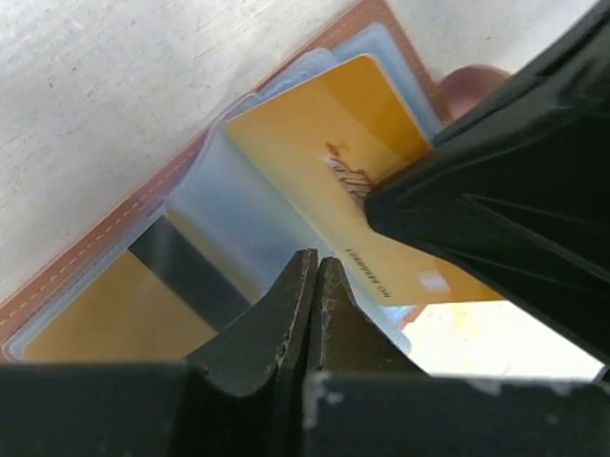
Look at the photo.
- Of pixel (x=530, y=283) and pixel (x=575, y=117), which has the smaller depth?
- pixel (x=575, y=117)
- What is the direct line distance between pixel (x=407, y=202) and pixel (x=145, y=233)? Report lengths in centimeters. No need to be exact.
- about 7 cm
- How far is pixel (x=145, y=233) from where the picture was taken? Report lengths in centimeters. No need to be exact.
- about 15 cm
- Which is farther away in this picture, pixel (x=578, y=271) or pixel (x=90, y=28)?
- pixel (x=90, y=28)
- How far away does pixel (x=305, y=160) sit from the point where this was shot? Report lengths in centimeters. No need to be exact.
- about 15 cm
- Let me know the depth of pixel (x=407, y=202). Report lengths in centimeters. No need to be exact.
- about 14 cm
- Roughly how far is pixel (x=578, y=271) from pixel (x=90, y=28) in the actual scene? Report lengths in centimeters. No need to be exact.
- about 13 cm
